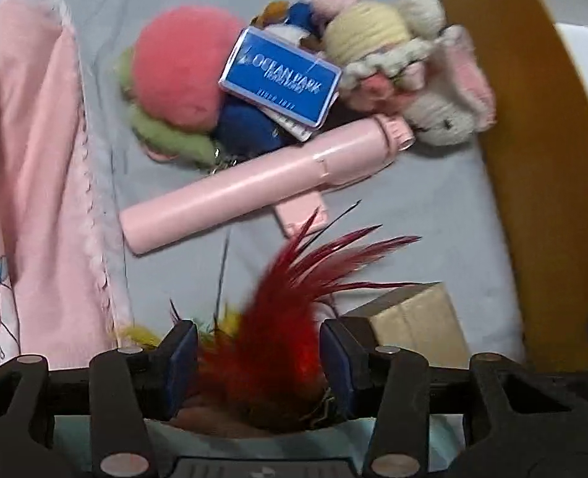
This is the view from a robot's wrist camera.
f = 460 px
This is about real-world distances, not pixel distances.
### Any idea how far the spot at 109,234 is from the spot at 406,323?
167 mm.

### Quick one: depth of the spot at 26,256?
213 mm.

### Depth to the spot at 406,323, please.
212 mm.

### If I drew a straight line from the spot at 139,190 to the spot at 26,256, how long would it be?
82 mm.

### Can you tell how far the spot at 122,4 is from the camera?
317 mm.

